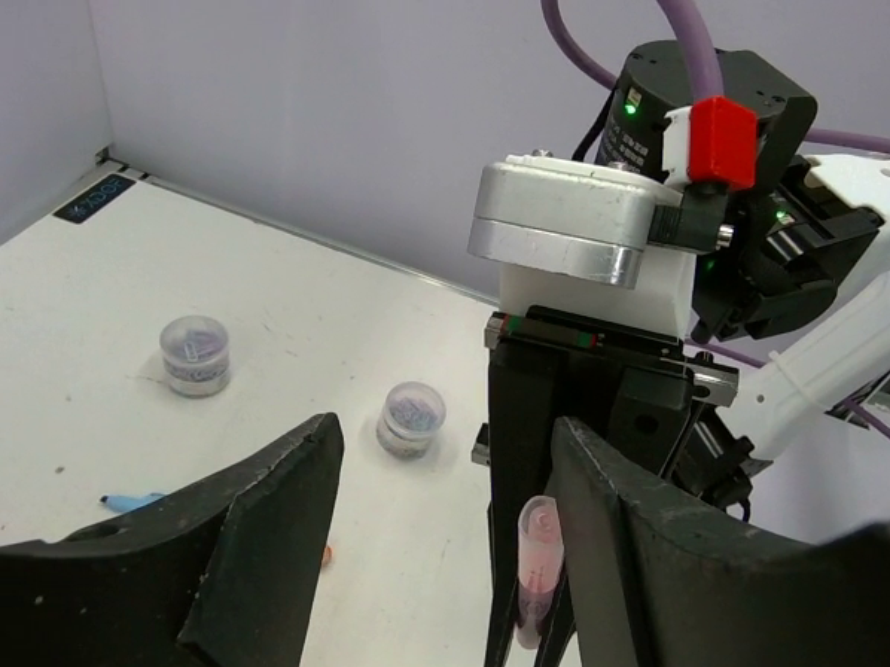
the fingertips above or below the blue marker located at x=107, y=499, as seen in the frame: Above.
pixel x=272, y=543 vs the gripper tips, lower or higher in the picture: Lower.
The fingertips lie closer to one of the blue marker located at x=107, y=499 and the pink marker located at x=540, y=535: the pink marker.
